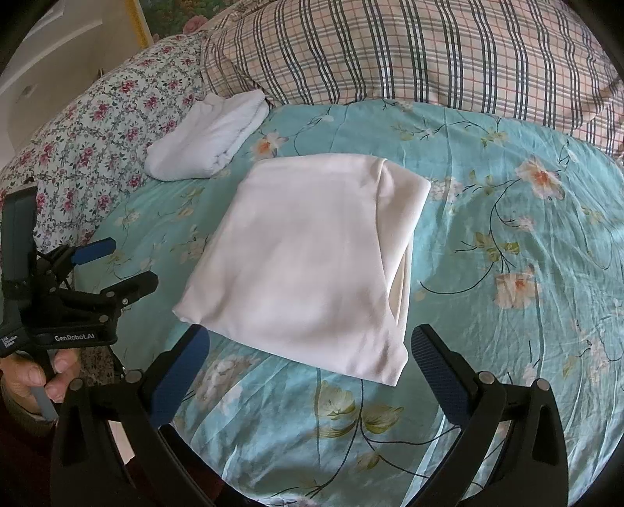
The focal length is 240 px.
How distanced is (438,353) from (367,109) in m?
0.563

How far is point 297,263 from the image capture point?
0.250 m

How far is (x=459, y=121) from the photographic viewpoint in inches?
14.46

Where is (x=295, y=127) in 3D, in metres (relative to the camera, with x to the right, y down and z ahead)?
(-0.038, -0.325, 0.541)

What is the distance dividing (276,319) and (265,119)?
2.100ft

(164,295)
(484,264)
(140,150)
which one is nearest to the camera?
(484,264)

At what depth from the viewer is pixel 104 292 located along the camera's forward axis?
0.127m

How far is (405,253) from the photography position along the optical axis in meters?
0.252

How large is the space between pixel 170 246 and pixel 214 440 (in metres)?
0.353

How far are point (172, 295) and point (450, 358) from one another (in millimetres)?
365

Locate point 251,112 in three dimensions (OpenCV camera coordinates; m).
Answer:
(-0.170, -0.423, 0.596)

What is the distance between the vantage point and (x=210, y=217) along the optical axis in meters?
0.427

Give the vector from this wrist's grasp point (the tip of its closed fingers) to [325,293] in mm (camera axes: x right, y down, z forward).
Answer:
(14, -2, 99)

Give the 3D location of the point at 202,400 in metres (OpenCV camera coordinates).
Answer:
(-0.118, 0.157, 0.213)

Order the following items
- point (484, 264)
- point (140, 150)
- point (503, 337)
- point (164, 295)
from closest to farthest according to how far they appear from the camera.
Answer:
point (503, 337) → point (484, 264) → point (164, 295) → point (140, 150)

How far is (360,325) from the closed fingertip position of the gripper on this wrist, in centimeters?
8.9

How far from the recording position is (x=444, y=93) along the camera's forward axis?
0.378 metres

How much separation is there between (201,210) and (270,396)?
0.387m

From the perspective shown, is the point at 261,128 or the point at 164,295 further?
the point at 261,128

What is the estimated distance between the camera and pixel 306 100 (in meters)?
0.575

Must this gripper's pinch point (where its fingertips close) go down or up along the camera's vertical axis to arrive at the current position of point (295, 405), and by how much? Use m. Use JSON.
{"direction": "down", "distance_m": 0.102}

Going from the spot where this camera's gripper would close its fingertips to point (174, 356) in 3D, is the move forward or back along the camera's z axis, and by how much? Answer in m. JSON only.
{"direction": "back", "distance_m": 0.052}

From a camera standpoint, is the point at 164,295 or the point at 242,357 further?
the point at 164,295

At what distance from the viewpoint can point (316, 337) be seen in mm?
208

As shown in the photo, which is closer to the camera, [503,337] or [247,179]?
[503,337]

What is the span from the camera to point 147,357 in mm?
264

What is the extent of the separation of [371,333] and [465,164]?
1.146ft
